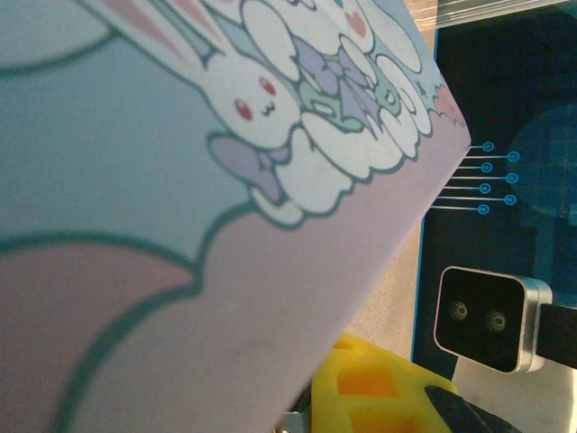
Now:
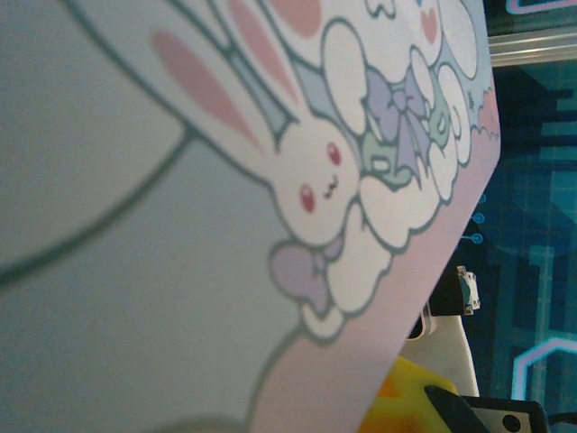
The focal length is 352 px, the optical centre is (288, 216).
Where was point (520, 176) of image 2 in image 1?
[558, 129]
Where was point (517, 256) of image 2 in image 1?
[556, 217]
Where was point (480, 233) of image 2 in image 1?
[513, 194]
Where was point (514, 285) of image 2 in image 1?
[552, 248]
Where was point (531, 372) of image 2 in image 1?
hidden
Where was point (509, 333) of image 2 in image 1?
hidden
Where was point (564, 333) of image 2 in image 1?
out of view
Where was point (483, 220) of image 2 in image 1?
[516, 180]
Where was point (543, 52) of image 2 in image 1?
out of view
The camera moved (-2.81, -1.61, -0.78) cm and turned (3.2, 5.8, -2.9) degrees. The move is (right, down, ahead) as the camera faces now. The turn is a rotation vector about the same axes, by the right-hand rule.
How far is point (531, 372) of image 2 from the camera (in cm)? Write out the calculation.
In image 1: hidden, so can't triangulate
Depth ≈ 56.8 cm
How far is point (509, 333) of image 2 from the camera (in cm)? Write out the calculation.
In image 1: hidden, so can't triangulate
Depth ≈ 58.8 cm
